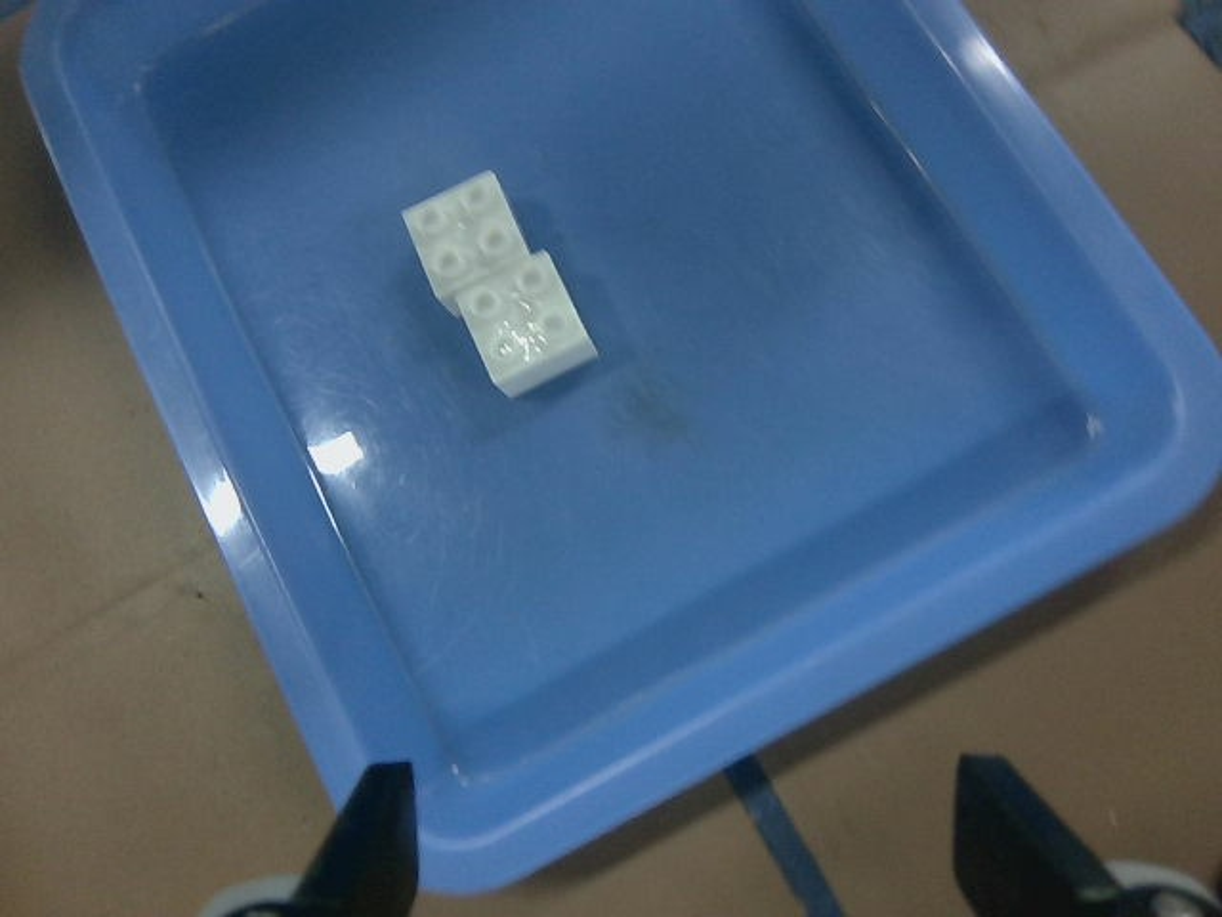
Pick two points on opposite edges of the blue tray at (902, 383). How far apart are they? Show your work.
Real size ≈ 26.0 cm
Edge pixels: (193, 478), (1030, 101)
Apparent size = √((1030 - 193)² + (478 - 101)²) = 918 px
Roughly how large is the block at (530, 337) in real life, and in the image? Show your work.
Real size ≈ 3.6 cm
Edge pixels: (498, 273), (551, 379)
Apparent size = √((551 - 498)² + (379 - 273)²) = 119 px
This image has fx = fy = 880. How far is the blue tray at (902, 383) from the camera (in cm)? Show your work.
Depth = focal length × real size / apparent size = 880 × 26.0 / 918 = 24.9 cm
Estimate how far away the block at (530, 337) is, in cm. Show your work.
Depth = focal length × real size / apparent size = 880 × 3.6 / 119 = 26.6 cm
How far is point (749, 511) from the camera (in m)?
0.267
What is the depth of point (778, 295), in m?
0.277
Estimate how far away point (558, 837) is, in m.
0.229
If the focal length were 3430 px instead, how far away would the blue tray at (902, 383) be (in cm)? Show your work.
Depth = focal length × real size / apparent size = 3430 × 26.0 / 918 = 97.1 cm
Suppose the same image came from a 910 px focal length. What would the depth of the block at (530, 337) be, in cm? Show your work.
Depth = focal length × real size / apparent size = 910 × 3.6 / 119 = 27.5 cm
